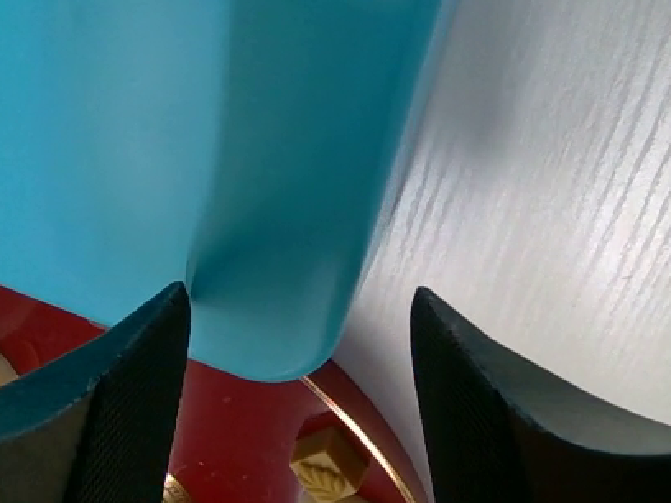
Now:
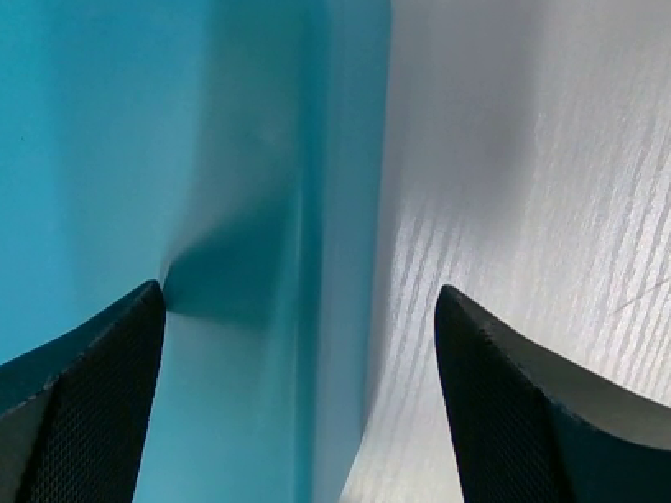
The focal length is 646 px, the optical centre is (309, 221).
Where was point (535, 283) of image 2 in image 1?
[621, 25]
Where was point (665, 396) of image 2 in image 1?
out of view
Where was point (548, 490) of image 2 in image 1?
on the gripper
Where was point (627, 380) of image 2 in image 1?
out of view
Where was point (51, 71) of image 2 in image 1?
out of view
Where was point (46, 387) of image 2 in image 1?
on the gripper
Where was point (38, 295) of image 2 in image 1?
out of view
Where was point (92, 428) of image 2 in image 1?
on the gripper
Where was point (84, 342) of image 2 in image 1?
on the gripper
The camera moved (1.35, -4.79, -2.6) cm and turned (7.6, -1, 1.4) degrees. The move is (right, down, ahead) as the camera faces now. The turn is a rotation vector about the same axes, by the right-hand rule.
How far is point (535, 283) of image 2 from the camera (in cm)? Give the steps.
Same point in image 1: (621, 25)
Lens distortion: small
With the camera's turn undone = (621, 25) rotated by (-7.6, 1, -1.4) degrees = (621, 107)
Disparity in y = 107 − 283 = -176 px
Pixels from centre = 107 − 221 = -114 px
Depth = (focal length × move down − pixels from centre × move ahead) / disparity = (646 × (-4.79) − (-114) × (-2.6)) / (-176) = (-3094.34 − 296.4) / (-176) = -3390.74 / (-176) = 19.3 cm
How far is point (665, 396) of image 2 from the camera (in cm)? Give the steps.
Same point in image 1: out of view, so can't triangulate
Estimated depth ≈ 18.9 cm
